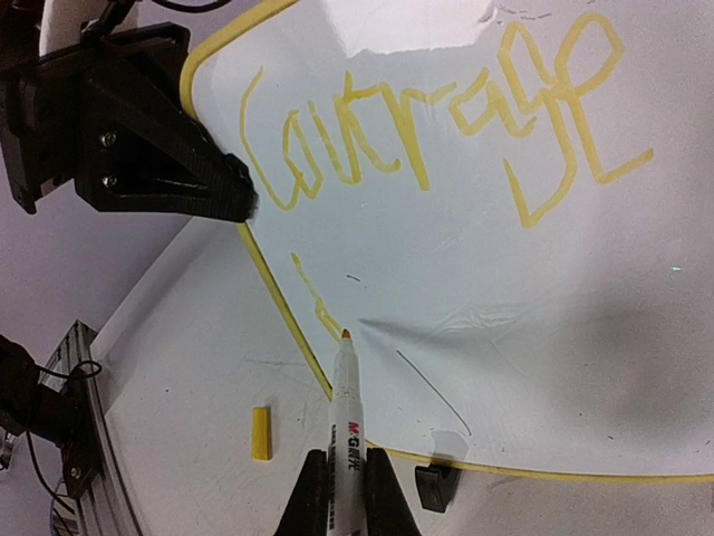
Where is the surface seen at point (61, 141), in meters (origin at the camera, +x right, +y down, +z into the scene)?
(-0.114, -0.051, 0.118)

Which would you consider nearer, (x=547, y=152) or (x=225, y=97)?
(x=547, y=152)

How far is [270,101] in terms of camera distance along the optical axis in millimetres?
109

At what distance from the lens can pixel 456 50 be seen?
0.262 feet

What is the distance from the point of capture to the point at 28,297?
17.51 inches

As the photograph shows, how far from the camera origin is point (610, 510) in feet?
0.437

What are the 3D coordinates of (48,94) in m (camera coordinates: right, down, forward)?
(-0.105, -0.061, 0.096)

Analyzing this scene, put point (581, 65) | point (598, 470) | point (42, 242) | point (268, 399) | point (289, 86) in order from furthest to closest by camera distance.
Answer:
point (42, 242), point (268, 399), point (598, 470), point (289, 86), point (581, 65)

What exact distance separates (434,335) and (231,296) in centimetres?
29.6

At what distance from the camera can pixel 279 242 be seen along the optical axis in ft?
0.469

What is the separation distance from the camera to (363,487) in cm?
8.2

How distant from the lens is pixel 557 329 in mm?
107

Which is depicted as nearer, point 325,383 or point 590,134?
point 590,134

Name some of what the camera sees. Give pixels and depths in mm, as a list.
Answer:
- white marker [345, 413]: 103 mm

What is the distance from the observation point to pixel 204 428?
29.7 cm

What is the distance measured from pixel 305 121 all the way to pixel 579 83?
77mm

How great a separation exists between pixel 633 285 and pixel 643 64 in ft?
0.193

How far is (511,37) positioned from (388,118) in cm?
3.9
